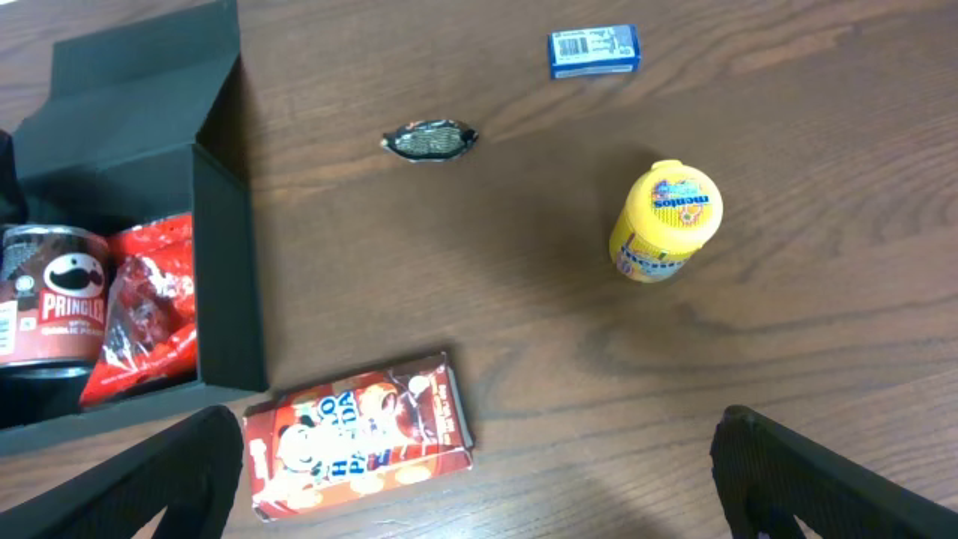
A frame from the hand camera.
Along the direction of approach, how far does the can at (x=669, y=219) lie ahead of the tips? Round it. 21 cm
How far should you strafe to line up with the can at (x=669, y=219)? Round it. 12 cm to the right
